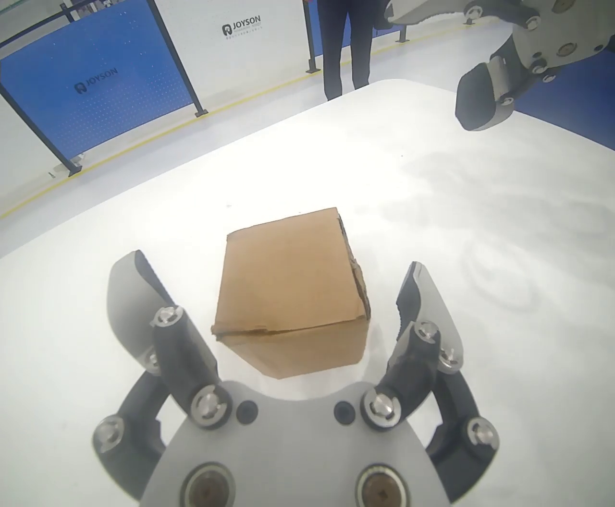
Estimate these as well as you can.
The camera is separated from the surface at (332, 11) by 1.307 m.
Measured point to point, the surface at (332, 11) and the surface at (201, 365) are 1.972 m apart.
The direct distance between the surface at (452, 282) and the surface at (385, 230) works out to 0.081 m.
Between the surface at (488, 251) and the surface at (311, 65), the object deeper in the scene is the surface at (311, 65).
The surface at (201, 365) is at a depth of 0.066 m.
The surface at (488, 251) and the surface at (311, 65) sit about 3.361 m from each other.
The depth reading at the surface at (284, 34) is 2.368 m.
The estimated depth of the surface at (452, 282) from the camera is 0.198 m.
